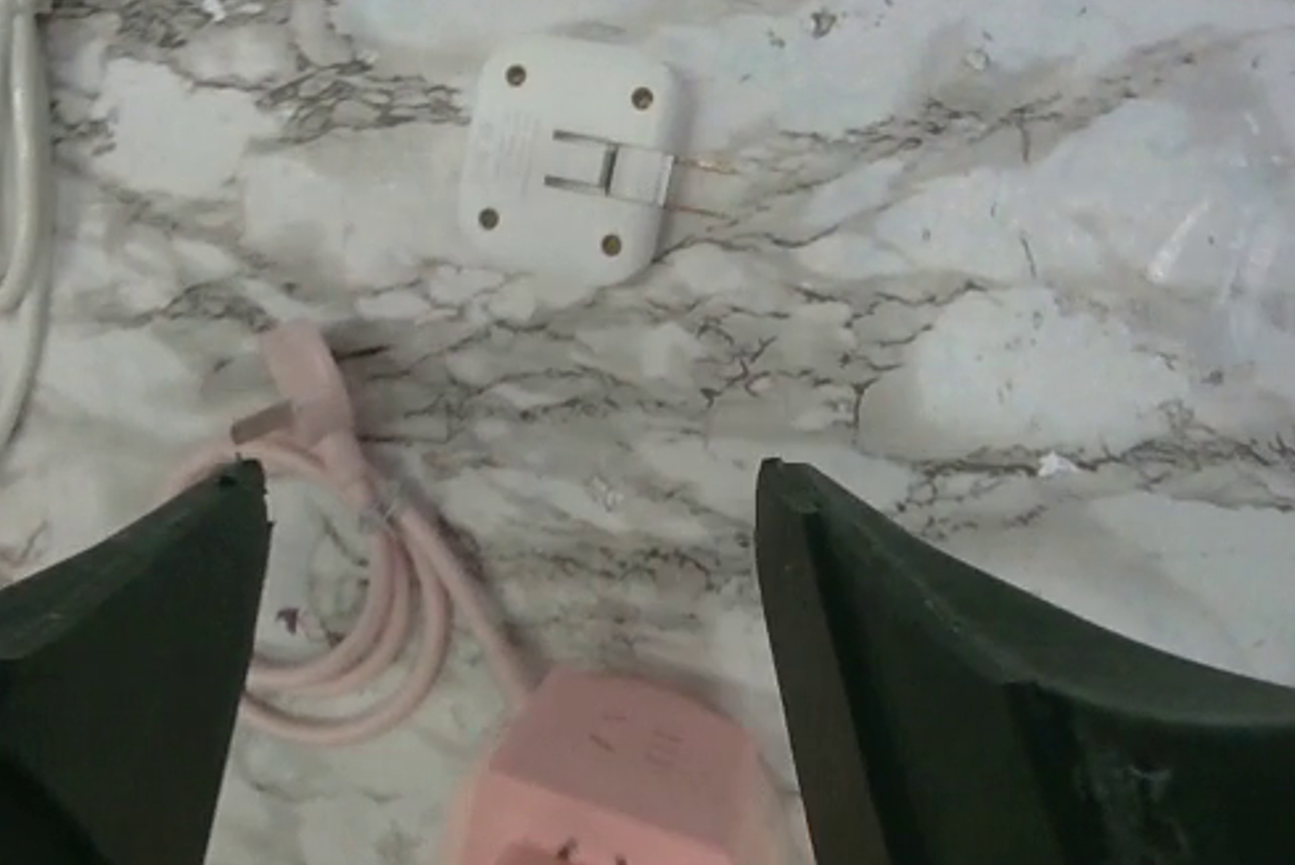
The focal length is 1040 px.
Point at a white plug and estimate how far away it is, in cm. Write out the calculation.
Location: (580, 120)
Opposite edges: (549, 270), (591, 44)
Span in pixels = √((591 − 549)² + (270 − 44)²) = 230 px
Real span ≈ 6.4 cm
Depth = focal length × real span ÷ span in pixels = 1040 × 6.4 ÷ 230 = 28.9 cm
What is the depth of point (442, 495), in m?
0.321
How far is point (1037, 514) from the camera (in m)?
0.279
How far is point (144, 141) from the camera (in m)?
0.334
